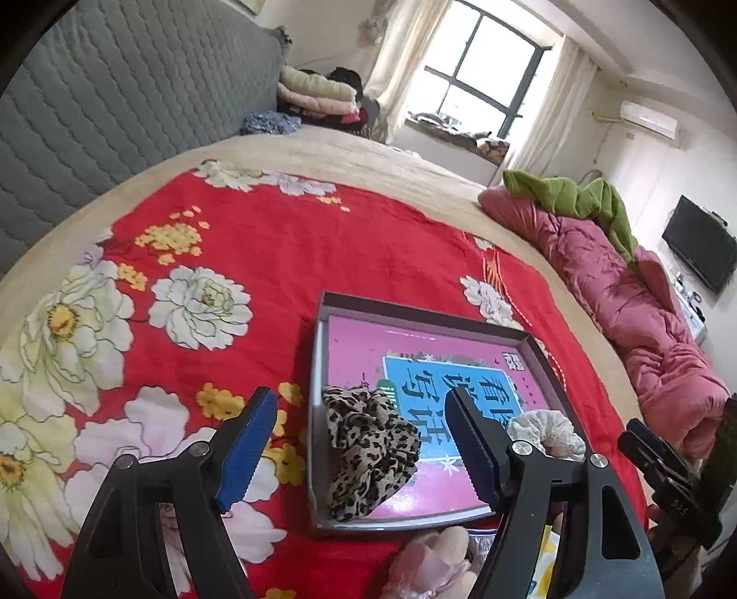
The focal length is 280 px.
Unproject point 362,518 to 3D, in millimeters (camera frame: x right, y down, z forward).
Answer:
(-1, 135, 155)

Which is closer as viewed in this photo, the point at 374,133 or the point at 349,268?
the point at 349,268

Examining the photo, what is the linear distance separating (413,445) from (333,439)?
0.06 meters

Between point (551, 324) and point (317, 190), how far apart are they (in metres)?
0.53

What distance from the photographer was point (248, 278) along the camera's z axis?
0.975 ft

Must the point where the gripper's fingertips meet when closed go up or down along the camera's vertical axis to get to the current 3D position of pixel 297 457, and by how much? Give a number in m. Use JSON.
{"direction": "down", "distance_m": 0.068}

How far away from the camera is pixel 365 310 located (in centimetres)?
31.5

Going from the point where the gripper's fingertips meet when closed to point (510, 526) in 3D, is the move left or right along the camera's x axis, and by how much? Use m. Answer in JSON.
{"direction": "right", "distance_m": 0.034}

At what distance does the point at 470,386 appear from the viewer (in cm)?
29.2

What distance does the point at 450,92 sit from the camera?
2506 mm

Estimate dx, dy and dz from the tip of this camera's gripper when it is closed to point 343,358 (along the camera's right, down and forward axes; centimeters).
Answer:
(-1.9, 0.6, 14.2)

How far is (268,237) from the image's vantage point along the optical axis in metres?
0.37

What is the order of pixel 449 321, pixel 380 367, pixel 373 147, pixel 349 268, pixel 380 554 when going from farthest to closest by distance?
pixel 373 147
pixel 349 268
pixel 449 321
pixel 380 367
pixel 380 554

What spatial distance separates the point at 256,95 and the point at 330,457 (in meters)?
1.40

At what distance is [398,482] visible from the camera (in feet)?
0.56

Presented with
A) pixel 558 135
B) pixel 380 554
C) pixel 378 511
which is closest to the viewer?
pixel 380 554

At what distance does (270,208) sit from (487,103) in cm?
366.4

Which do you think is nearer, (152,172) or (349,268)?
(349,268)

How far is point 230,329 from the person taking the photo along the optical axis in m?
0.24

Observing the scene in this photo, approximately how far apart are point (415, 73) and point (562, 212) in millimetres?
1972

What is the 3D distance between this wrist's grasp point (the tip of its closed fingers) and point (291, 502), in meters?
0.11

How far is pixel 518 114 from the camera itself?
2.53 m

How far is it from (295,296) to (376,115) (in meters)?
2.44

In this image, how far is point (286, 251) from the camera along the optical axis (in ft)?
1.17

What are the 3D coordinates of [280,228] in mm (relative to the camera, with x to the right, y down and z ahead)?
(-121, -127, 389)

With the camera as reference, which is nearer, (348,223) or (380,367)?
(380,367)

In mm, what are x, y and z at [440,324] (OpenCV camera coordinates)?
(94, 10, 340)
